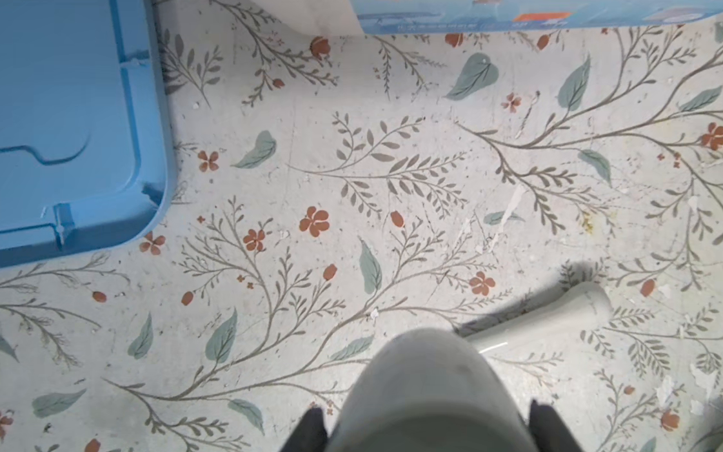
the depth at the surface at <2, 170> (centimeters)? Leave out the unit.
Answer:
26.9
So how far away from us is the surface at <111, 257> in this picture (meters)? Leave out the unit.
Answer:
0.277
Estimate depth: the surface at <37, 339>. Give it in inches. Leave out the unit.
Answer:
11.3
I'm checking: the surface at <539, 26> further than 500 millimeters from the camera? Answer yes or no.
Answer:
no
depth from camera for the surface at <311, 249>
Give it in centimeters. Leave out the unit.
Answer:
26.5
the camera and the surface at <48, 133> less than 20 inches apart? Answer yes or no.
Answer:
yes
